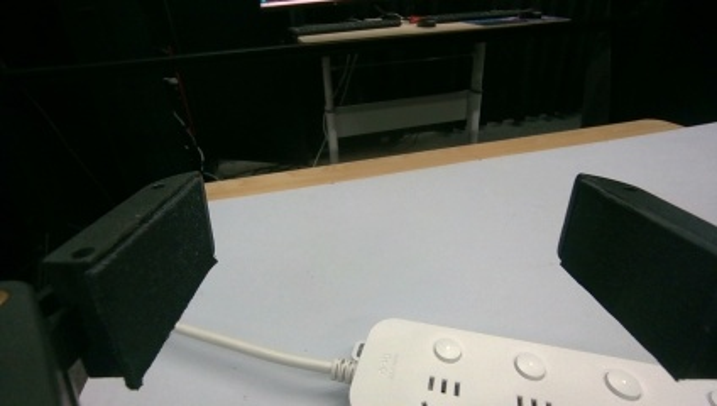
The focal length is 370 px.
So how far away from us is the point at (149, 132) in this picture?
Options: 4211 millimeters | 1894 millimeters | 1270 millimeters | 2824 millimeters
1270 millimeters
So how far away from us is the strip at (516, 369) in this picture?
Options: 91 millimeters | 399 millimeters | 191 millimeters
191 millimeters
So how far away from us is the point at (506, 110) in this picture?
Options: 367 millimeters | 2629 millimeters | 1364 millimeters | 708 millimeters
2629 millimeters
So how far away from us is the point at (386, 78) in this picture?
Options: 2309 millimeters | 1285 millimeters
2309 millimeters
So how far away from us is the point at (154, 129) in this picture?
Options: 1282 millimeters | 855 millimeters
1282 millimeters
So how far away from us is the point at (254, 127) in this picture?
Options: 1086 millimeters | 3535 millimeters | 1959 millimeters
1959 millimeters
